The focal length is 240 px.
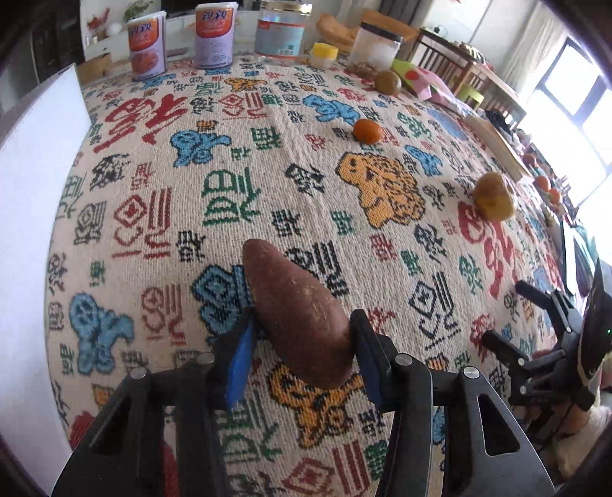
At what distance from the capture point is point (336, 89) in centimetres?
29.5

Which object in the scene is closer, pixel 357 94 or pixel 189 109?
pixel 189 109

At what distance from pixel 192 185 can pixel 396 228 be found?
0.17 metres

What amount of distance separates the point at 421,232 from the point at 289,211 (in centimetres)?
11.9

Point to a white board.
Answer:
(34, 191)

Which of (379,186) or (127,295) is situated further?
(379,186)

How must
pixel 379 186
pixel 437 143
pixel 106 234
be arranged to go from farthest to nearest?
pixel 437 143, pixel 379 186, pixel 106 234

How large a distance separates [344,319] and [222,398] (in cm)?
6.4

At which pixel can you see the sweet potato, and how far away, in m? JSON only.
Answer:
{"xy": [298, 317], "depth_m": 0.100}

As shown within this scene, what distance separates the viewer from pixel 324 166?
0.667 feet

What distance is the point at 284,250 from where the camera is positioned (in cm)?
15.8

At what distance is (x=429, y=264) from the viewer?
17.9cm

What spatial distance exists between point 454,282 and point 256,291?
0.17 metres

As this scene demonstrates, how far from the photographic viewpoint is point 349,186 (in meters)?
0.20

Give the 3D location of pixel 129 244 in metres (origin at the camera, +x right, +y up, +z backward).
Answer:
(-0.123, 0.006, -0.135)

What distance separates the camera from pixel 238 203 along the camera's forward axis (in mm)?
168

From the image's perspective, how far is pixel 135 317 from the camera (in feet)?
0.38

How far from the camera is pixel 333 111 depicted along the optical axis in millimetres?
256

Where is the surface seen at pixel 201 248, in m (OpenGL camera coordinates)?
(-0.067, 0.003, -0.146)
